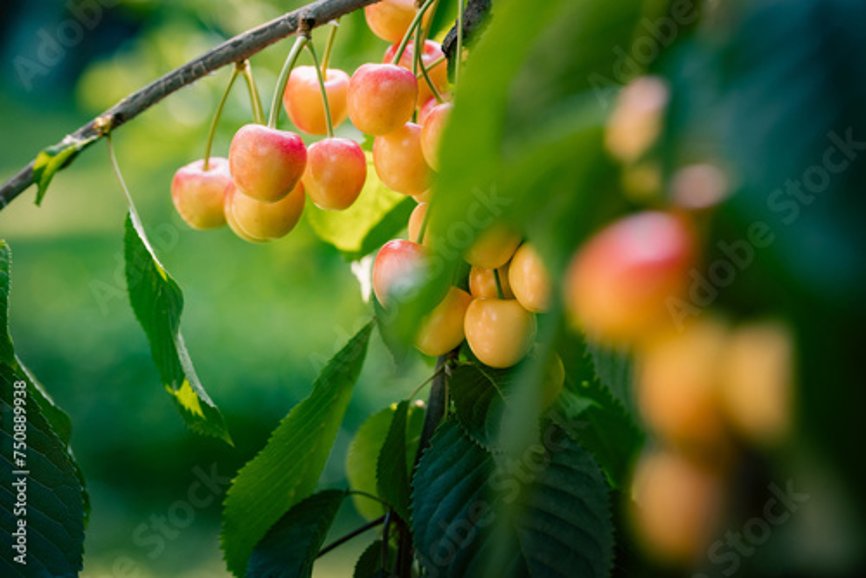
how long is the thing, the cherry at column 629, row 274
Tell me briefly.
Around 24 millimeters long.

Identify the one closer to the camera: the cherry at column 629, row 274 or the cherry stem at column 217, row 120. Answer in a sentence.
That would be the cherry.

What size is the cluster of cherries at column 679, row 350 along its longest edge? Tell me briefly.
Probably 79 millimeters.

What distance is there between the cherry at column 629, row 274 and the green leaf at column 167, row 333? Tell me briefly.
Just about 175 millimeters.

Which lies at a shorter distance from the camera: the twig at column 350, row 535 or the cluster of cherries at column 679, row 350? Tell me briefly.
Going with the cluster of cherries.

